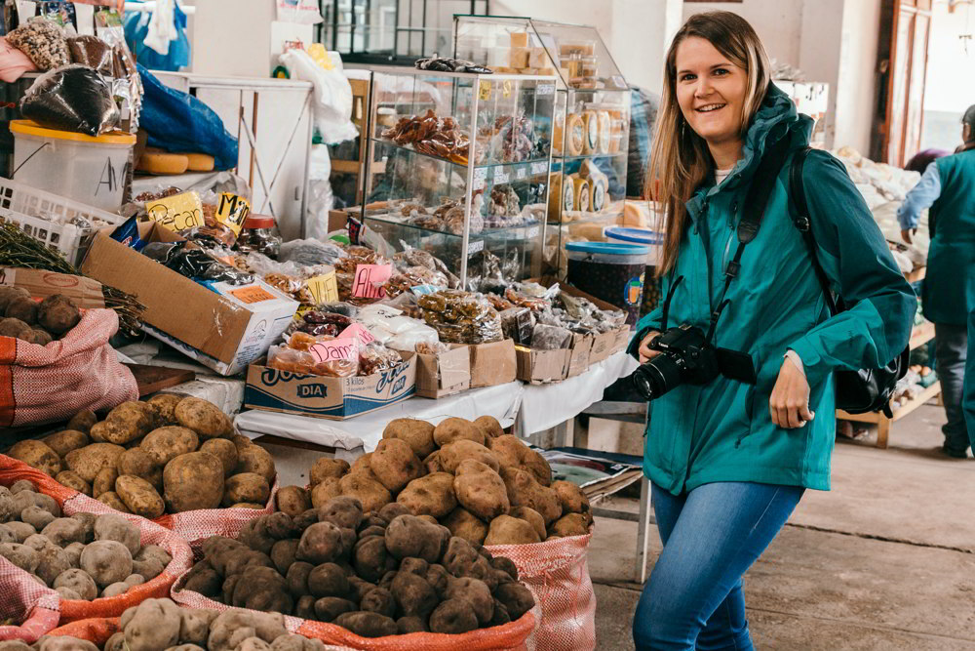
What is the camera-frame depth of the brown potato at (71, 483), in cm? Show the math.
Edge pixels: (56, 476), (91, 490)
Real span across the line of sight ≈ 8.2 cm
Span in the image = √((91 - 56)² + (490 - 476)²) = 38 px
Focal length ≈ 1070 px
Distance = focal length · real span / span in the image = 1070 · 8.2 / 38 = 230.9 cm
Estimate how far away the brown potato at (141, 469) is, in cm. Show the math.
Edge pixels: (120, 457), (162, 474)
Real span across the line of sight ≈ 9.8 cm
Span in the image = √((162 - 120)² + (474 - 457)²) = 45 px
Distance = focal length · real span / span in the image = 1070 · 9.8 / 45 = 233.0 cm
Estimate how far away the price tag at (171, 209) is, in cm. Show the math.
Edge pixels: (149, 219), (202, 205)
Real span across the line of sight ≈ 18.9 cm
Span in the image = √((202 - 149)² + (219 - 205)²) = 55 px
Distance = focal length · real span / span in the image = 1070 · 18.9 / 55 = 367.7 cm
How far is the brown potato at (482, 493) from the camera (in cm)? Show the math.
Edge pixels: (482, 462), (482, 519)
Real span across the line of sight ≈ 11.8 cm
Span in the image = 519 - 462 = 57 px
Distance = focal length · real span / span in the image = 1070 · 11.8 / 57 = 221.5 cm
